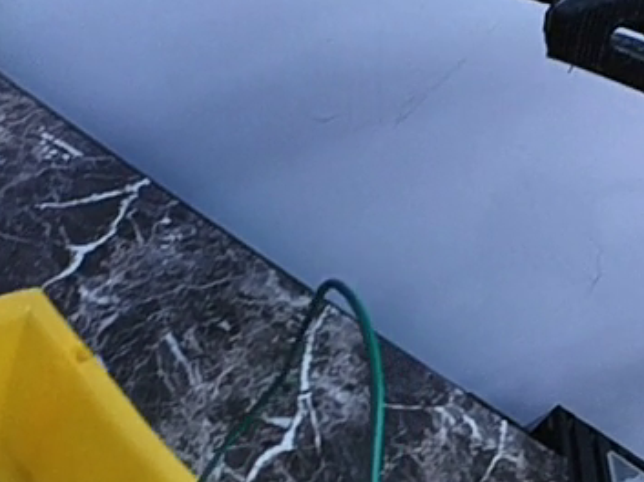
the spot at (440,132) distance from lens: 0.49 m.
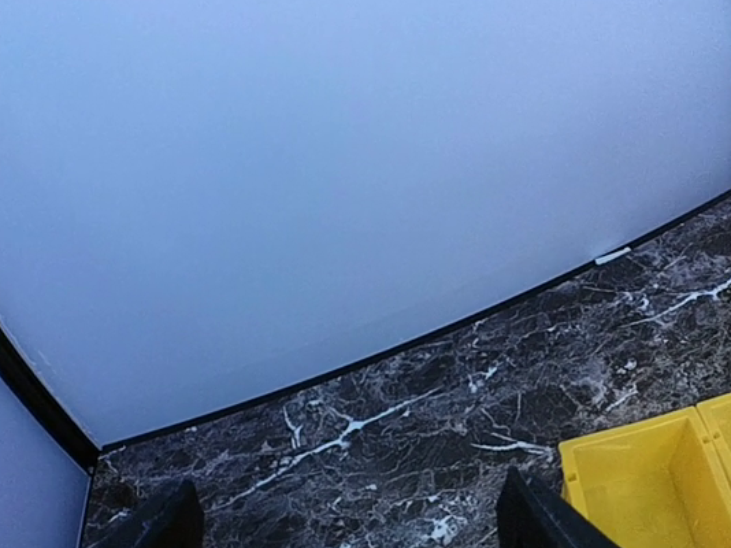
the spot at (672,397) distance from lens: 0.39 m.
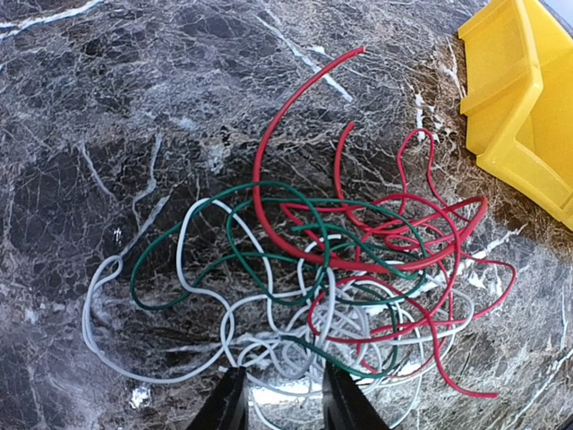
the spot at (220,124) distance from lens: 0.16 m.
